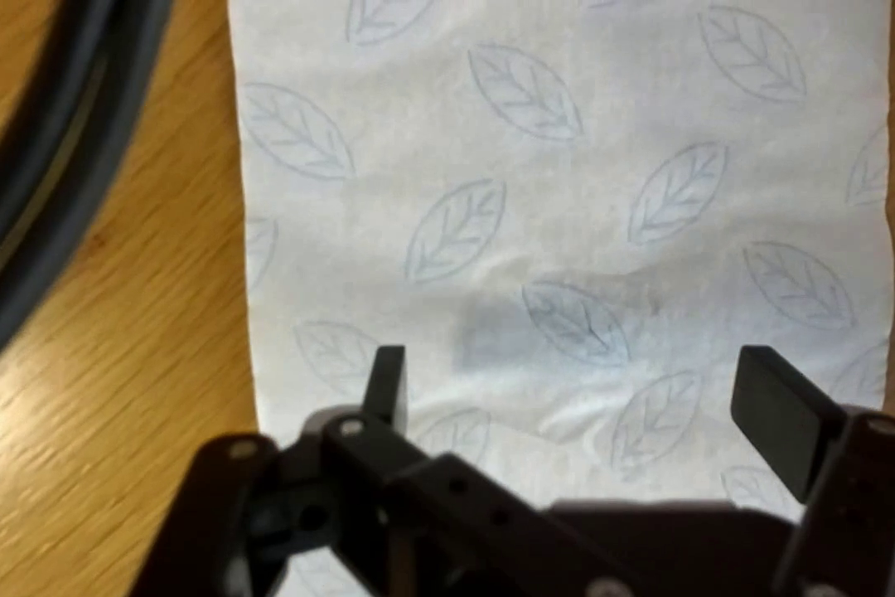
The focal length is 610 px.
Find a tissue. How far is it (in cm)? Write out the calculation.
Pixel: (548, 208)
Opposite edges: (246, 258), (892, 258)
Size in pixels = 892 − 246 = 646 px
Actual size ≈ 19.8 cm
Distance = focal length × actual size / size in pixels = 610 × 19.8 / 646 = 18.7 cm
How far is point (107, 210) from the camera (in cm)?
17.9
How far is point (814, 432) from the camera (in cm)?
12.0
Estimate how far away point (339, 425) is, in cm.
11.1
